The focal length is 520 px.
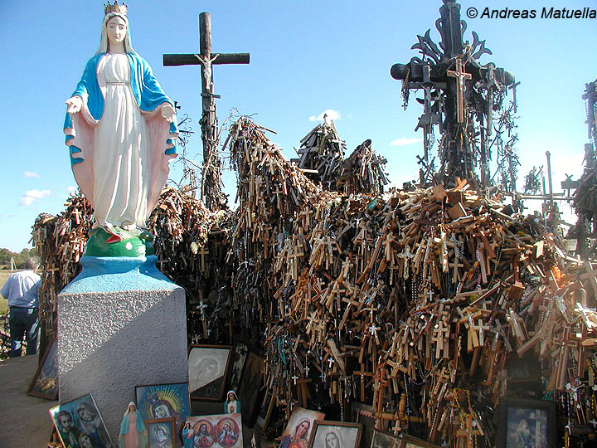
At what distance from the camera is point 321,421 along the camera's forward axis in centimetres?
435

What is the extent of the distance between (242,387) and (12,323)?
5031 mm

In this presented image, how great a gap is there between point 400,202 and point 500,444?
1950mm

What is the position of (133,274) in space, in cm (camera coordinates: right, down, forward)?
(-154, 47, 483)

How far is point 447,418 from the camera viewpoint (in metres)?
3.73

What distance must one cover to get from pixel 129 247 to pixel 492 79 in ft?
16.7

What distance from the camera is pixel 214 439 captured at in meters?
4.33

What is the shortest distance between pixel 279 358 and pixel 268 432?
0.80 meters

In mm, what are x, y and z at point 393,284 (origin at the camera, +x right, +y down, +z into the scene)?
(794, 510, 4340)

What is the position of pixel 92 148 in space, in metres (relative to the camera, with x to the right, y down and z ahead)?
(-1.99, -0.72, 5.01)

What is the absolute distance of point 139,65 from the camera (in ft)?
17.0

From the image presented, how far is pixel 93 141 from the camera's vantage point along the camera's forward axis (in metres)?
5.01

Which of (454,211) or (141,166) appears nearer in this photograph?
(454,211)

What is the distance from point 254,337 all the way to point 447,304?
2.87 meters

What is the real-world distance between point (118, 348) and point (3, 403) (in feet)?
9.23

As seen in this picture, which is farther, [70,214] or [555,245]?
[70,214]

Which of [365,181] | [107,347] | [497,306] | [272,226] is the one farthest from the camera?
[365,181]

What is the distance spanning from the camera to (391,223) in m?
4.31

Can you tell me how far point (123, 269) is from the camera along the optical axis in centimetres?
482

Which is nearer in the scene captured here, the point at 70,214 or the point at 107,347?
the point at 107,347

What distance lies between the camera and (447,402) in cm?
377

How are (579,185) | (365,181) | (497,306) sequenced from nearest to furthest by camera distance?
1. (497,306)
2. (365,181)
3. (579,185)

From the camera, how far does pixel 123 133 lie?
196 inches
